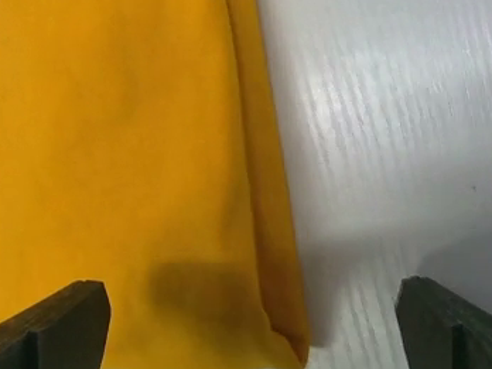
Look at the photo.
| the cloth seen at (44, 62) sideways correction | 7.7 centimetres to the left |
| fingers to the cloth forward along the tool axis | 9.1 centimetres |
